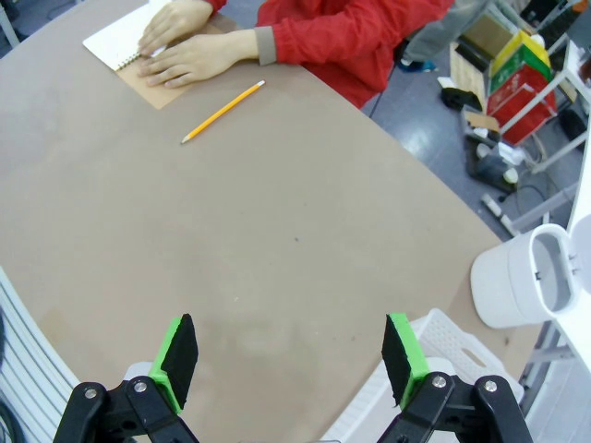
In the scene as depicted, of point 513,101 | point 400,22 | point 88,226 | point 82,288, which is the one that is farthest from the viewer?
point 513,101

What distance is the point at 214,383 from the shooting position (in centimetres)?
37.4

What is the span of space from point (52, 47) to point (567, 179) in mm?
2994

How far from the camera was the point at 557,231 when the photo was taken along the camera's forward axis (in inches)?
15.26

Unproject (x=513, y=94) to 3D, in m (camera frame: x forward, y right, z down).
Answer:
(1.614, 1.328, -0.821)

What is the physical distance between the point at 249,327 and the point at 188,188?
0.20 meters

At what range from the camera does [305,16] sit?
589mm

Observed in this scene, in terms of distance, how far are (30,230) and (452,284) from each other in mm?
640

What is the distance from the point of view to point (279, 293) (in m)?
0.42

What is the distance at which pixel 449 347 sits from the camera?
40.3 centimetres

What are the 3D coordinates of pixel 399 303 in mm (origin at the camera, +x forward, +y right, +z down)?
(449, 146, 103)

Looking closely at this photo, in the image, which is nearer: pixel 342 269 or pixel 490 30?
pixel 342 269

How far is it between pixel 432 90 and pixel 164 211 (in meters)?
1.98

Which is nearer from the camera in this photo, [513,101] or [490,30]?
[513,101]

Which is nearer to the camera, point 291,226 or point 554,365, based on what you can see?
point 291,226

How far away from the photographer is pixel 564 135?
2.14 meters

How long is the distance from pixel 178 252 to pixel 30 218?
24.8 centimetres

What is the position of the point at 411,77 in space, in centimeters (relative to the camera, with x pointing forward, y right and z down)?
(188.5, 73.5, -96.5)

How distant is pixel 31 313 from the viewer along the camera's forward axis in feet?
1.14

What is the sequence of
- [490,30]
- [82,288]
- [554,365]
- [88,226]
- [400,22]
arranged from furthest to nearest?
[490,30]
[554,365]
[400,22]
[88,226]
[82,288]

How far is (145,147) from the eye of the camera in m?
0.46

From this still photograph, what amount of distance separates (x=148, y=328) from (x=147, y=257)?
0.298 ft

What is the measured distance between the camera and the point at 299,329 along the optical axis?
0.41 meters
